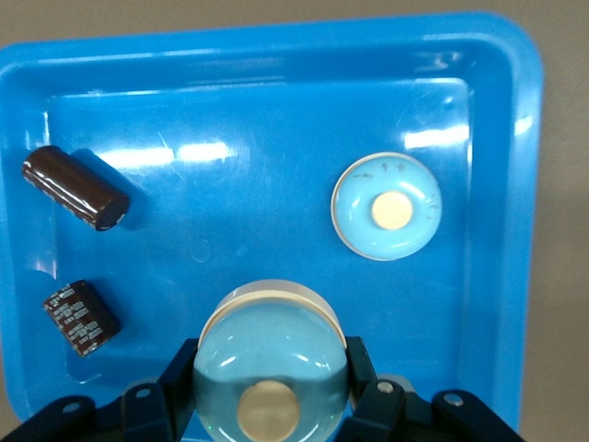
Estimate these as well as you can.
| which farther point (509, 164) vs the tray floor at (231, 231) | the tray floor at (231, 231) |
| the resting bell at (386, 206) depth from viewpoint | 180 mm |
| measured distance the tray floor at (231, 231) to the capacitors at (75, 187) | 101 mm |
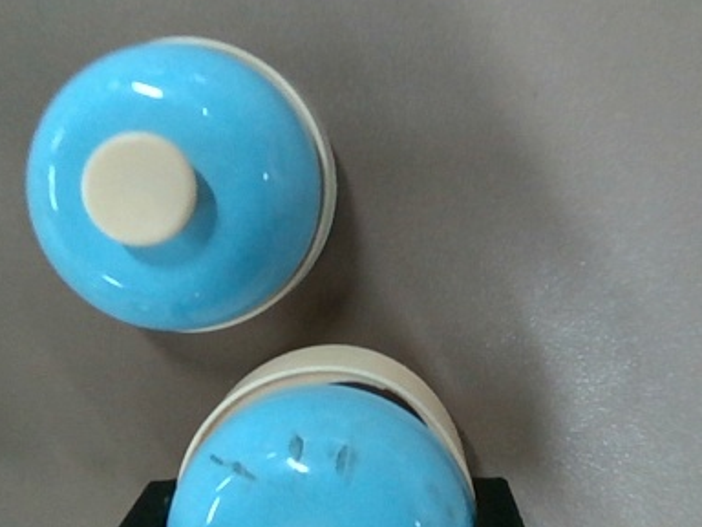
| which farther point (13, 438) vs point (172, 504) | point (13, 438) |
| point (443, 516) depth from viewpoint | 121 mm |
| measured distance point (172, 504) to point (443, 516) | 50 mm |
